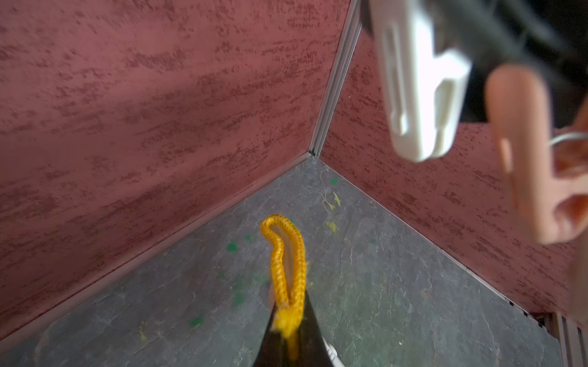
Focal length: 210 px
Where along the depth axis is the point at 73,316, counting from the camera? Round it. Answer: It's 33 centimeters away.
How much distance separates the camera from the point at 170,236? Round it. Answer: Depth: 44 centimeters.
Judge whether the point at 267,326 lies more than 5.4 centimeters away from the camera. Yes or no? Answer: Yes
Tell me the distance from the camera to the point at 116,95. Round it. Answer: 24 centimeters, roughly.
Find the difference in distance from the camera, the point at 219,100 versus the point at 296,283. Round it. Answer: The point at 219,100 is 27 centimeters farther back.
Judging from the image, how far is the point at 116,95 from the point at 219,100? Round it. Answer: approx 14 centimeters
